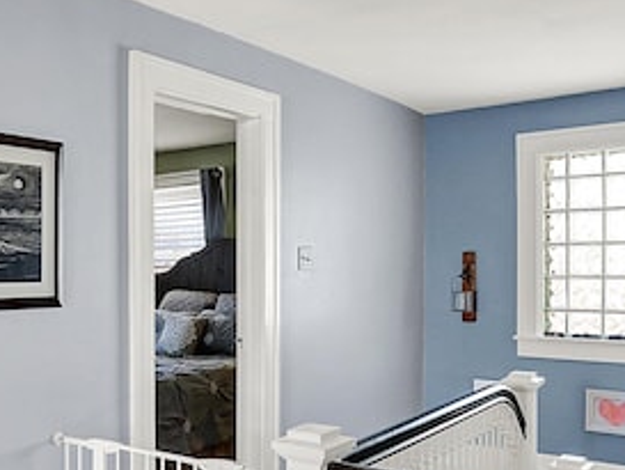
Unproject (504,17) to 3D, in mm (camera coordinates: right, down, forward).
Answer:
(775, -890, 3506)

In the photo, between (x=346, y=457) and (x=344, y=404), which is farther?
(x=344, y=404)

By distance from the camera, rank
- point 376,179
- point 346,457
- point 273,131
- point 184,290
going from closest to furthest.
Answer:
point 346,457 < point 273,131 < point 376,179 < point 184,290

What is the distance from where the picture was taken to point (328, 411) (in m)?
4.34

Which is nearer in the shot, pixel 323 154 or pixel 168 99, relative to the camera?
pixel 168 99

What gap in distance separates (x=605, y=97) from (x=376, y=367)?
6.64 ft

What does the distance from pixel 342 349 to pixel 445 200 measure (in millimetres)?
1436

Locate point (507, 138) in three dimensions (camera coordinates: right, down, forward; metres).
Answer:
(1.18, -0.58, 5.21)

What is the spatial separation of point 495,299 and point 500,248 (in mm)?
317

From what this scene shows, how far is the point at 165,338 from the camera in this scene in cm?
528

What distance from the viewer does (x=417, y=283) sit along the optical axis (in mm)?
5379

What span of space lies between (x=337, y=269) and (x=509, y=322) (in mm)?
1325

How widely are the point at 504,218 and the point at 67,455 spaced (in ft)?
10.9

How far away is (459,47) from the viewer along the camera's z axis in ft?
12.9

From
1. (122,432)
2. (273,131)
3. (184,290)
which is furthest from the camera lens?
(184,290)

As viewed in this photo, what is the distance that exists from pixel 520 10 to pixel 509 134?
1841 millimetres

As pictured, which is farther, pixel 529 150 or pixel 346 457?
pixel 529 150

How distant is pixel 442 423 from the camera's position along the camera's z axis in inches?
102

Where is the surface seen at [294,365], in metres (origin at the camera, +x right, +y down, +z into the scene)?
(-0.10, 0.66, 4.05)

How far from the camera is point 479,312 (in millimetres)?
5260

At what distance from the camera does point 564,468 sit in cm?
272

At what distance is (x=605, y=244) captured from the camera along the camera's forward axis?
496cm

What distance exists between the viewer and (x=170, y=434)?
4.21 meters
